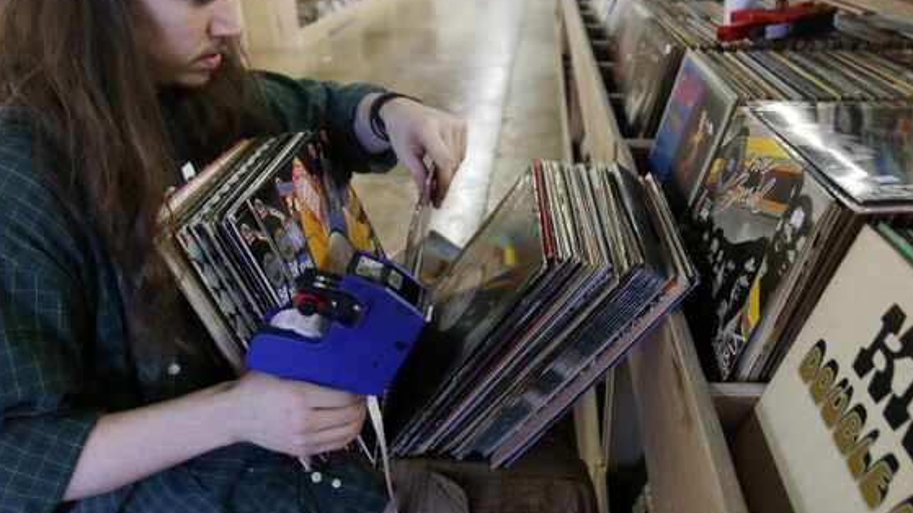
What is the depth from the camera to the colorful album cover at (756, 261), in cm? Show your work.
Edge pixels: (802, 162), (706, 364)
Real size across the view ≈ 26.7 cm
Size in the image = √((802 - 706)² + (364 - 162)²) = 224 px
Focal length ≈ 660 px
Distance from the camera = focal length × real size / size in the image = 660 × 26.7 / 224 = 78.7 cm
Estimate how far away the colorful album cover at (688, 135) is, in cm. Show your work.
Edge pixels: (721, 68), (670, 202)
Real size across the view ≈ 24.1 cm
Size in the image = √((721 - 670)² + (202 - 68)²) = 143 px
Distance from the camera = focal length × real size / size in the image = 660 × 24.1 / 143 = 111.2 cm
